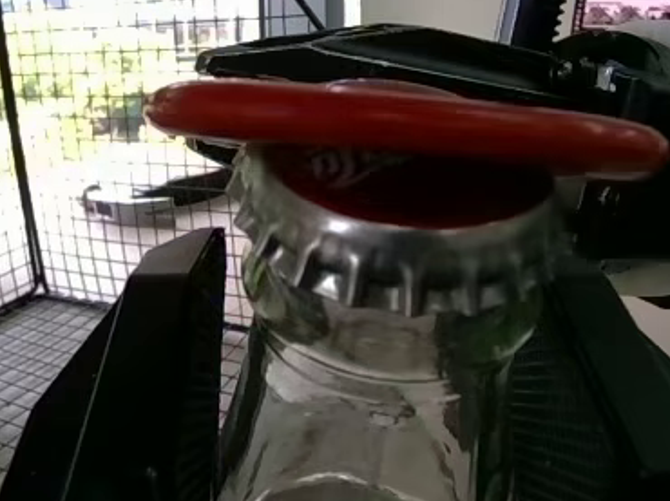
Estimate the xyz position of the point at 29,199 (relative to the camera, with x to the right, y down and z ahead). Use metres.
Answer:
(-0.203, -0.034, 0.461)

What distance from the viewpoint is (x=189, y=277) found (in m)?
0.079

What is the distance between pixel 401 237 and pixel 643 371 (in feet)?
0.086

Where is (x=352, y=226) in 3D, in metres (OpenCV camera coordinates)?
(0.001, -0.002, 0.064)

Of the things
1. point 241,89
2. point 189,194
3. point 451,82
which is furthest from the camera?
point 189,194

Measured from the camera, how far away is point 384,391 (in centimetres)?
7.5

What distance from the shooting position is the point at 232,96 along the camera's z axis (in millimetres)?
56

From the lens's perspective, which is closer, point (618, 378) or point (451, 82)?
point (618, 378)

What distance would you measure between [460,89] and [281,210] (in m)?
0.063

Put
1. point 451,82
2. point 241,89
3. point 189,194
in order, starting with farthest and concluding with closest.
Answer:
point 189,194
point 451,82
point 241,89

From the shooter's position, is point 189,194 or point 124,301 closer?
point 124,301

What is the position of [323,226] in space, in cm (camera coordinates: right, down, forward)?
(-0.1, -0.2, 6.5)

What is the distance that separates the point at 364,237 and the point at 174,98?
0.021m

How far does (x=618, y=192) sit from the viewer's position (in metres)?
0.131

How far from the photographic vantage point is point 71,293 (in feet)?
1.455

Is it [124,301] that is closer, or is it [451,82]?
[124,301]

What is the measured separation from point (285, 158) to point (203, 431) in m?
0.030

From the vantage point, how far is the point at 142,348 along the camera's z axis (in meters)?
0.071

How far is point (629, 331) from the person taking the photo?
2.87 inches

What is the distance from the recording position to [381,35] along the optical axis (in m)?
0.118

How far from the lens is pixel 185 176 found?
66.3cm
